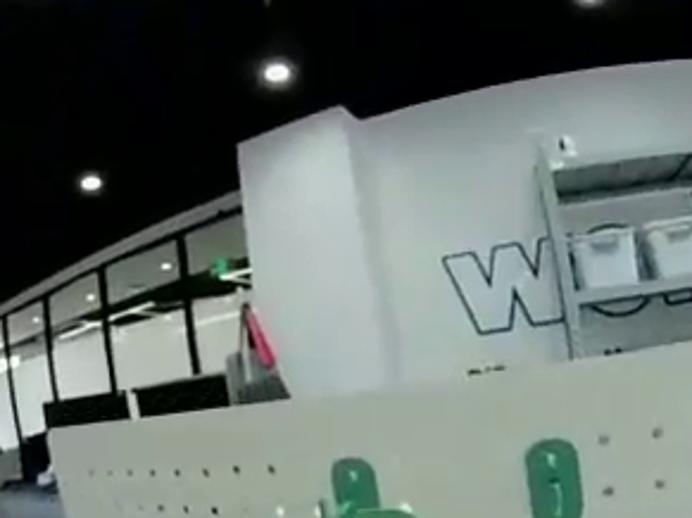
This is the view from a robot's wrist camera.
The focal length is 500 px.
### Is the surface at column 288, row 374 farther from the camera than the surface at column 65, row 324, or is it the other way around? Reply in plain English.
The surface at column 65, row 324.

### Farther one, the surface at column 617, row 464 or the surface at column 326, row 119? Reply in plain English.
The surface at column 326, row 119.

### Next, the distance between the surface at column 593, row 450 and the surface at column 326, row 119. Use feet. Reply in plain English.
It's about 9.2 ft.

### camera to the surface at column 334, row 234 longer than camera to the surface at column 605, row 409?
yep

### What is the distance between the camera and the surface at column 593, row 450? Use feet. Reply in plain English.
It's 0.6 ft away.

### The surface at column 65, row 324 to the surface at column 334, row 234, how far? Use feet. Reply in plain English.
~11.3 ft

